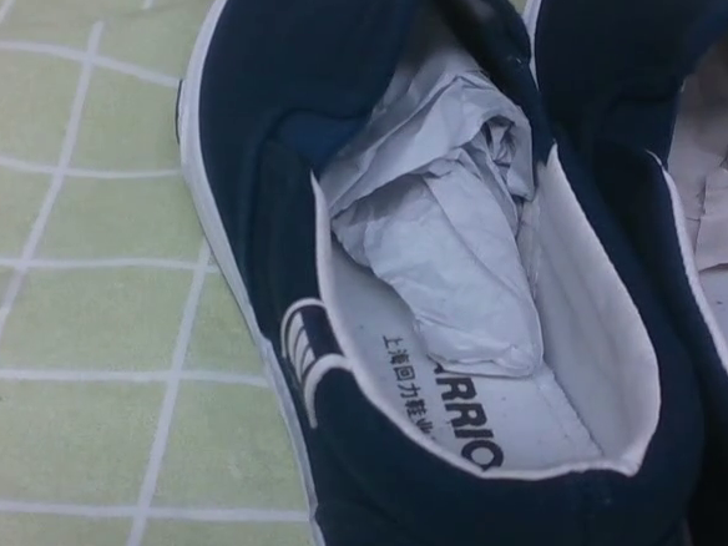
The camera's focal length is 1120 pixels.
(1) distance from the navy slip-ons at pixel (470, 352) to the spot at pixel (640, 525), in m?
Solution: 0.090 m
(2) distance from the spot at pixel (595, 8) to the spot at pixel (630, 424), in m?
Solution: 0.156 m
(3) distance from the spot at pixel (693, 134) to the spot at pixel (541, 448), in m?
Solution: 0.095 m
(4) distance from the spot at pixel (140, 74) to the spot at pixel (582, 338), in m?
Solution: 0.198 m
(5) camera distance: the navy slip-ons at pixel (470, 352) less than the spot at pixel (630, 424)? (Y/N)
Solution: N
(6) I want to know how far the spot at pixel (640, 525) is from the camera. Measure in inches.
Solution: 6.6 in
